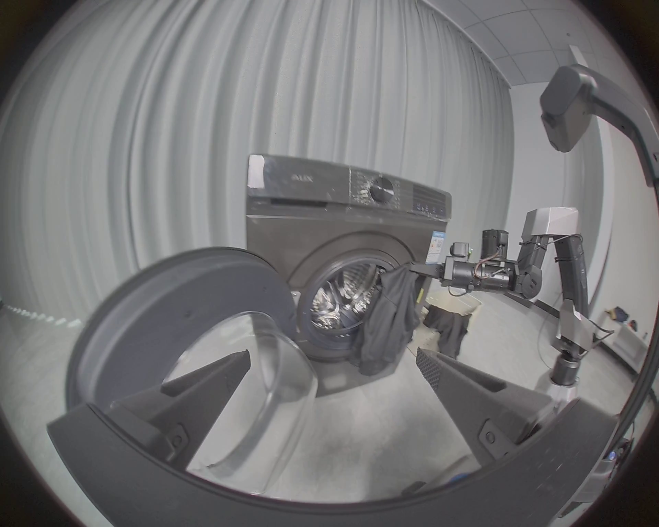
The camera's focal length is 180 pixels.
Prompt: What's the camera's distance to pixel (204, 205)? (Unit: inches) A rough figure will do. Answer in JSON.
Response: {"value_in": 29}

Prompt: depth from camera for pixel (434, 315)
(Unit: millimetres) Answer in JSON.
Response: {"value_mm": 754}

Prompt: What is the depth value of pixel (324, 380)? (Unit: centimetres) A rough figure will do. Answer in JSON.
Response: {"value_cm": 59}

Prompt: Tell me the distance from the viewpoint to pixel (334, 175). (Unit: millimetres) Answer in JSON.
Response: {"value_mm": 365}

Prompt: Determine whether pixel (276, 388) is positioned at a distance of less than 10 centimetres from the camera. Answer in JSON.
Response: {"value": false}

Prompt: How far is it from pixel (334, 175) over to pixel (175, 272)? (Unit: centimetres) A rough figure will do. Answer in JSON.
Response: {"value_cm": 34}

